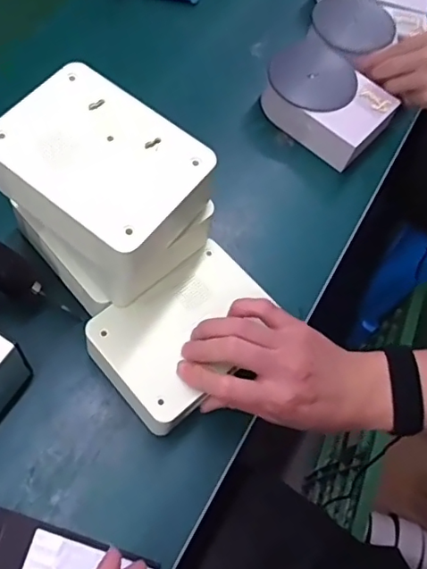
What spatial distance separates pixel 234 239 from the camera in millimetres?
535

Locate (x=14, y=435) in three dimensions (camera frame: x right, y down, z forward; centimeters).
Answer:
(-16.4, 12.2, 42.5)

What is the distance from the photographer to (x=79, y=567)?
1.305ft

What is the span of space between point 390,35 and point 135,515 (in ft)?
1.895

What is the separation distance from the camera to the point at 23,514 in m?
0.402

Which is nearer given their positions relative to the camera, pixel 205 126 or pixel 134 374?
pixel 134 374

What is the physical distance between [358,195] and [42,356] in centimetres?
36.8

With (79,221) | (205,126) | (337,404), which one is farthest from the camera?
(205,126)

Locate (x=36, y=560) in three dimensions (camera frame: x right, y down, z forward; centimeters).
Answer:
(-13.3, 20.4, 39.2)

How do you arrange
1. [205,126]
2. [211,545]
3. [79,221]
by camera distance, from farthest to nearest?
[205,126] → [211,545] → [79,221]

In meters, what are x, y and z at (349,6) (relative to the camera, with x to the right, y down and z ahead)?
(0.158, -0.331, 0.633)

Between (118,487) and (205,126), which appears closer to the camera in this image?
(118,487)

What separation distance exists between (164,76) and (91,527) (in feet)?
1.607

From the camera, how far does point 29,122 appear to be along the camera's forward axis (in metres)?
0.354

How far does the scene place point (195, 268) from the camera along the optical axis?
0.453m

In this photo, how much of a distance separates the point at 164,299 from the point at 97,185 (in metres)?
0.127

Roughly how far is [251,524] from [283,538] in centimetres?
3.3

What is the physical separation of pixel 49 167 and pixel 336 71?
37.7cm

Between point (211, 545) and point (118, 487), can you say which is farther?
point (211, 545)

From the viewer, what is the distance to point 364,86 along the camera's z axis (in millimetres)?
593

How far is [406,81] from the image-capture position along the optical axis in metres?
0.570

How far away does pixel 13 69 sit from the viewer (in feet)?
1.992

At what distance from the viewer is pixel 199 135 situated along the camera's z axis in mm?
581
